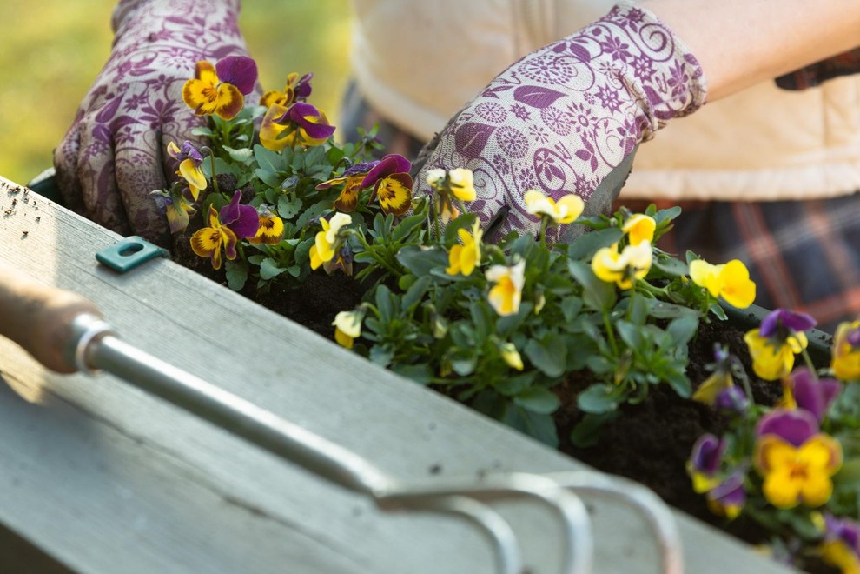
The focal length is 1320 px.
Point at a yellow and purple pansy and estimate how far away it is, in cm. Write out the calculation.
Pixel: (795, 458)
Edge pixels: (778, 409), (811, 507)
Size in the image = sqrt((811 - 778)^2 + (507 - 409)^2) = 103 px
True size ≈ 4.3 cm
Distance = focal length * true size / size in the image = 1320 * 4.3 / 103 = 55.1 cm
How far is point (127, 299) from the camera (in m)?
0.660
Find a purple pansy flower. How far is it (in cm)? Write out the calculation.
Pixel: (304, 122)
Edge pixels: (285, 111), (334, 132)
Size in the image = sqrt((334 - 285)^2 + (132 - 111)^2) = 53 px
True size ≈ 3.1 cm
Distance = focal length * true size / size in the image = 1320 * 3.1 / 53 = 77.2 cm
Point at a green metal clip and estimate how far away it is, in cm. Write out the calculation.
Pixel: (129, 254)
Edge pixels: (95, 258), (166, 250)
Size in the image = sqrt((166 - 95)^2 + (258 - 250)^2) = 71 px
True size ≈ 3.7 cm
Distance = focal length * true size / size in the image = 1320 * 3.7 / 71 = 68.8 cm
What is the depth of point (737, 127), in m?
1.003
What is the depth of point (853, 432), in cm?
58.2
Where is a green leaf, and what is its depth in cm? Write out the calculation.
Pixel: (532, 424)
Edge pixels: (506, 410), (558, 437)
Size in the image = sqrt((558 - 506)^2 + (437 - 410)^2) = 59 px
True size ≈ 2.8 cm
Distance = focal length * true size / size in the image = 1320 * 2.8 / 59 = 62.6 cm
